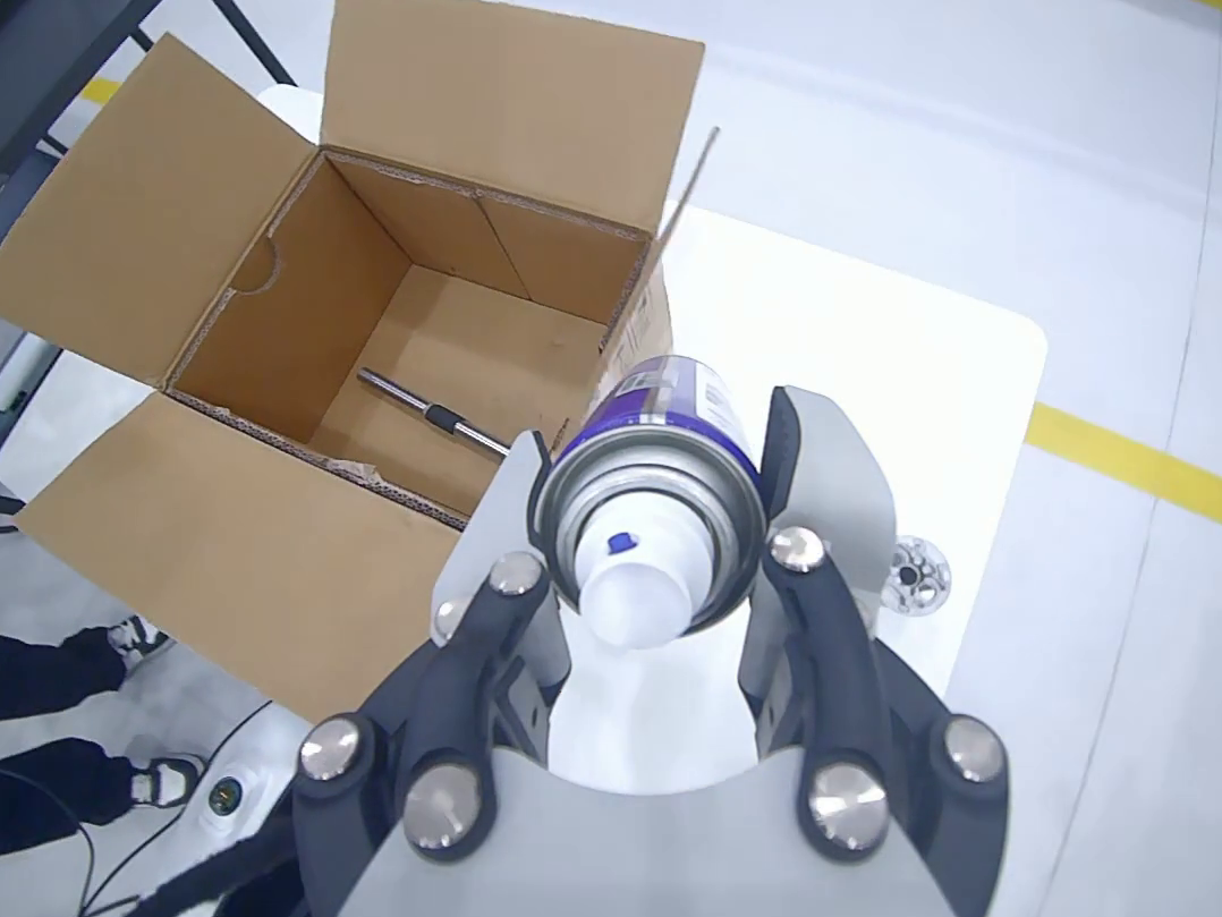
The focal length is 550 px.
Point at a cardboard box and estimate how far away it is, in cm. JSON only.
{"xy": [465, 231], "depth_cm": 47.5}
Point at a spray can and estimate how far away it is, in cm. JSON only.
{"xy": [671, 456], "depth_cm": 9.8}
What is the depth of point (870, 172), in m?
1.339
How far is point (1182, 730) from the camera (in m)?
0.871
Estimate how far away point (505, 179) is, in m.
0.402
